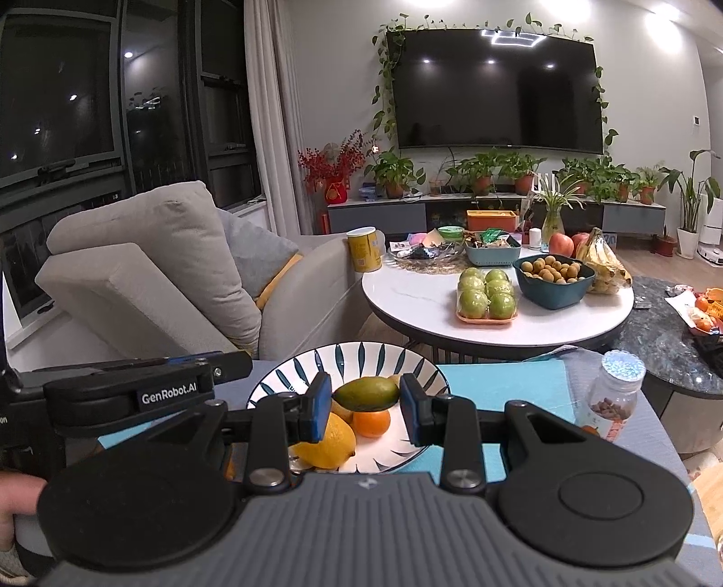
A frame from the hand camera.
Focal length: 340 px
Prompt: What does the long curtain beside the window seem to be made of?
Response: Fabric

Prompt: Tell me whether the teal bowl @ column 554, row 291 is closer to the camera than the surface at column 587, row 62. (Y/N)
Response: Y

Prompt: Is the surface at column 454, row 132 nearer the camera than the surface at column 284, row 287, or is it the reverse?
Response: the surface at column 284, row 287

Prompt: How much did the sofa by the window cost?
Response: Can't tell from the photo

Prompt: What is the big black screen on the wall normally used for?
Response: Watching shows and videos

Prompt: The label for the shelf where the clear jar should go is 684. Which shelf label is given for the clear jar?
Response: The clear jar should go on the shelf labelled 684.

Prompt: is the round white table @ column 420, row 298 behind the beige sofa @ column 149, row 280 depth-wise
(Y/N)
Response: Y

